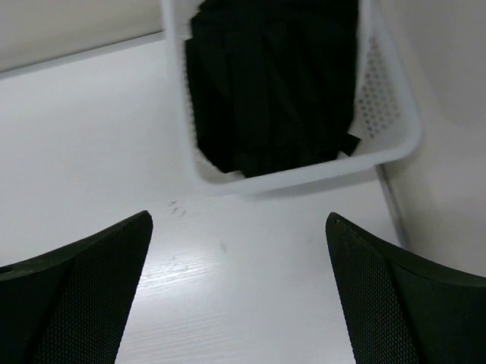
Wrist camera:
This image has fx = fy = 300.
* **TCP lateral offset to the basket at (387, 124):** Right by 172 mm.
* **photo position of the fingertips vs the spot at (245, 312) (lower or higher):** Higher.
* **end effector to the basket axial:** 204 mm.
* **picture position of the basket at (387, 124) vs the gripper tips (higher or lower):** Higher.
